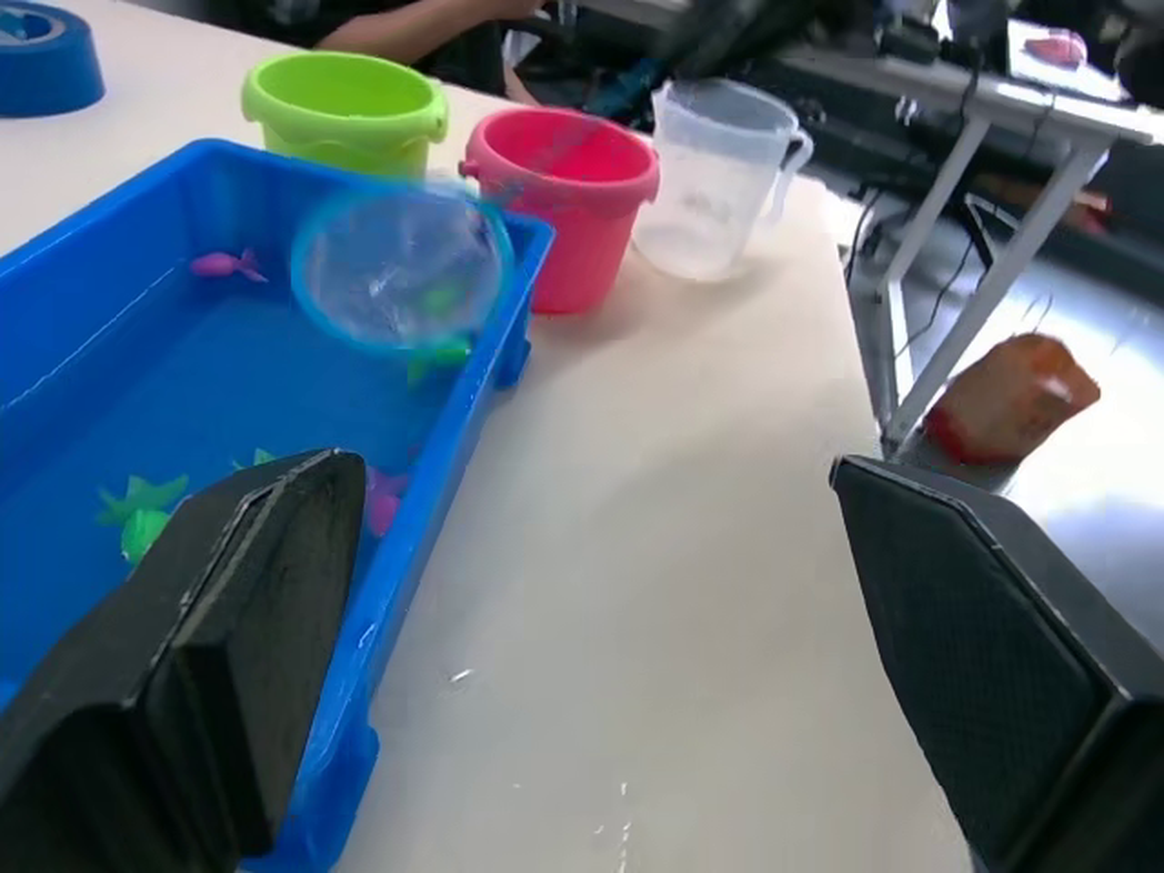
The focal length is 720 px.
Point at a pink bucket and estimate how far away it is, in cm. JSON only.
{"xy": [566, 190], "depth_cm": 35.1}
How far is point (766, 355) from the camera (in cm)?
44.4
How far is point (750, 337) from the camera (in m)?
0.458
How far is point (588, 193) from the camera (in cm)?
35.7
